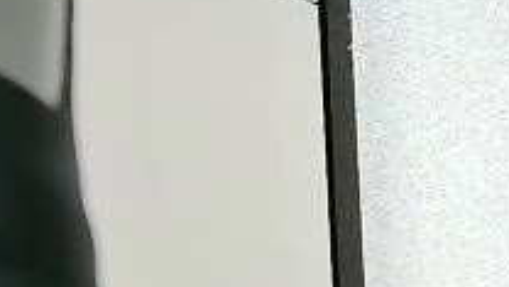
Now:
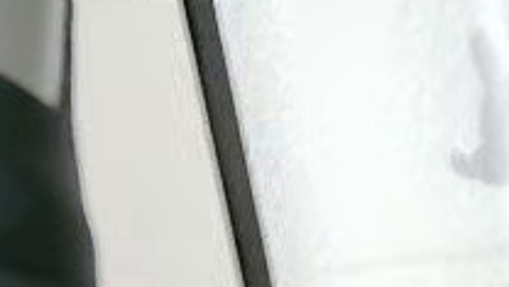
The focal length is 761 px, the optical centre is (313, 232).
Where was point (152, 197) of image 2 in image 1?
[266, 233]
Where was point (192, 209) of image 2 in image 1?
[300, 248]
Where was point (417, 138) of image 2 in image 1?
out of view
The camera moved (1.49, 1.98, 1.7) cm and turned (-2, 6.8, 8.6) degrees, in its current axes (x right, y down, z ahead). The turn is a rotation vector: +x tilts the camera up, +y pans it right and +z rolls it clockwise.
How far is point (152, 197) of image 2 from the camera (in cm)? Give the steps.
In image 1: (266, 233)
Lens distortion: small
Without the rotation = (266, 233) rotated by (2, -6.8, -8.6) degrees = (173, 220)
Shift in y = 220 - 197 = 23 px
Pixels from centre = 220 - 232 = -12 px
Depth = (focal length * move down - pixels from centre * move ahead) / shift = (761 * 1.98 - (-12) * 1.7) / 23 = (1506.78 - (-20.4)) / 23 = 1527.18 / 23 = 66.4 cm
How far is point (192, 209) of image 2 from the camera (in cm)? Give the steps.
In image 1: (300, 248)
Lens distortion: small
Without the rotation = (300, 248) rotated by (2, -6.8, -8.6) degrees = (210, 230)
Shift in y = 230 - 209 = 21 px
Pixels from centre = 230 - 232 = -2 px
Depth = (focal length * move down - pixels from centre * move ahead) / shift = (761 * 1.98 - (-2) * 1.7) / 21 = (1506.78 - (-3.4)) / 21 = 1510.18 / 21 = 71.9 cm
